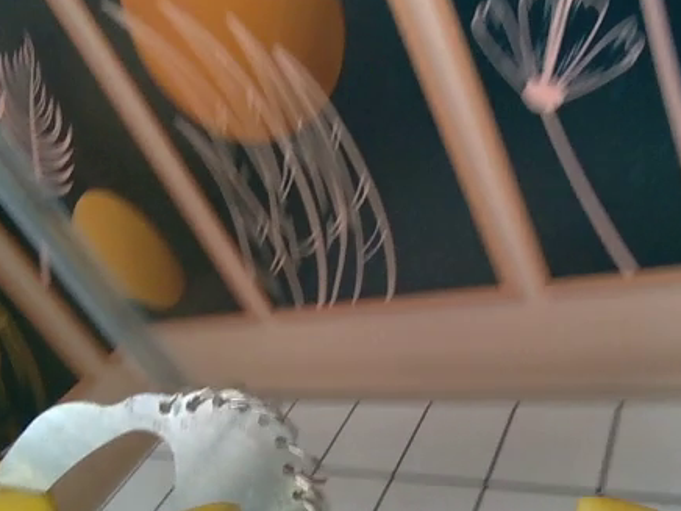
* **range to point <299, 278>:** 69.9cm
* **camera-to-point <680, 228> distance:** 45.2cm
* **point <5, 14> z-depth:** 69.2cm
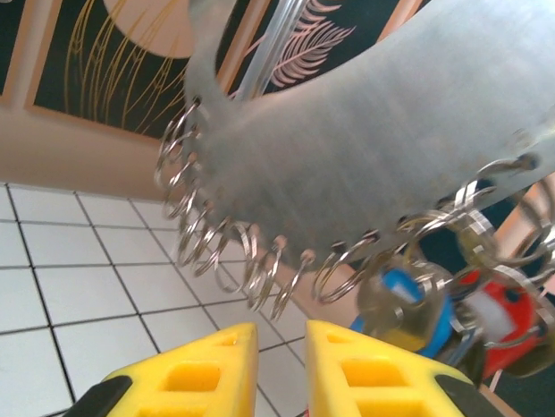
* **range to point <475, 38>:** 8.1cm
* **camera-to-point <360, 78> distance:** 8.9cm
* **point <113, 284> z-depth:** 47.2cm
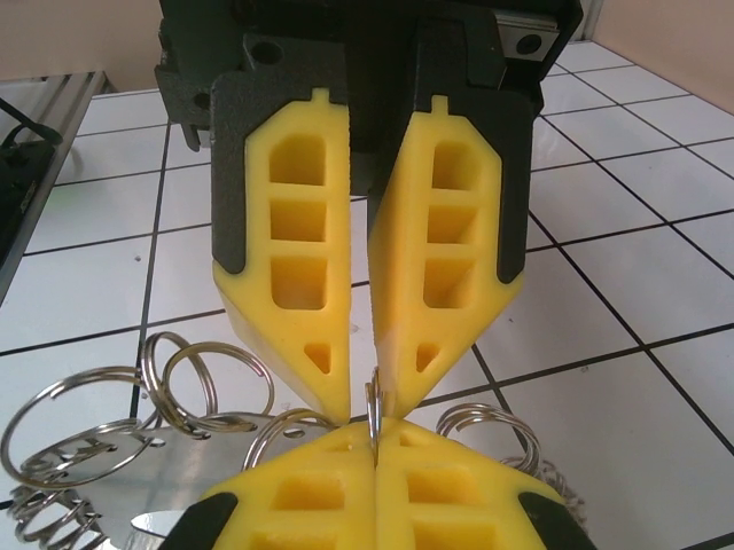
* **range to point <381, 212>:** 12.1cm
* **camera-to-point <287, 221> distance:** 9.1cm
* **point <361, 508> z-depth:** 6.0cm
